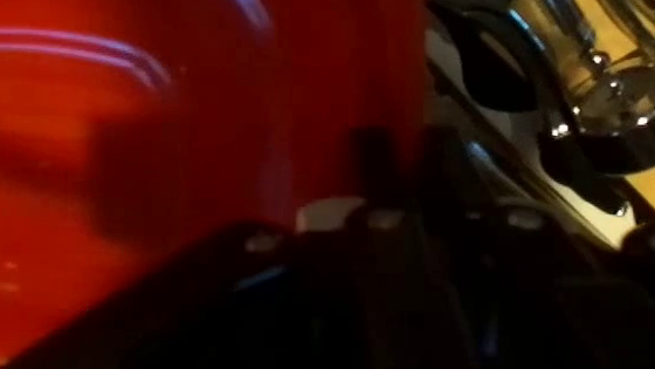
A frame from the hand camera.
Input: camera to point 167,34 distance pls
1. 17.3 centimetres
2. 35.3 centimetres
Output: 1
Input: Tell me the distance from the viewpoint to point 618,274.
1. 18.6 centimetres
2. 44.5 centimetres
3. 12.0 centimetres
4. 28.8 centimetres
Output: 3
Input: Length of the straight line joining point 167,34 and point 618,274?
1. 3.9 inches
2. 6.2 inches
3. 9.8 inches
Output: 1
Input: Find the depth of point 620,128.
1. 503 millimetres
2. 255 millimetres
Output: 2
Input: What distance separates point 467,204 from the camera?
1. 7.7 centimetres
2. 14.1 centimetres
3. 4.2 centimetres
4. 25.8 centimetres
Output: 2
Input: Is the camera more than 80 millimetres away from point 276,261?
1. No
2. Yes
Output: 2
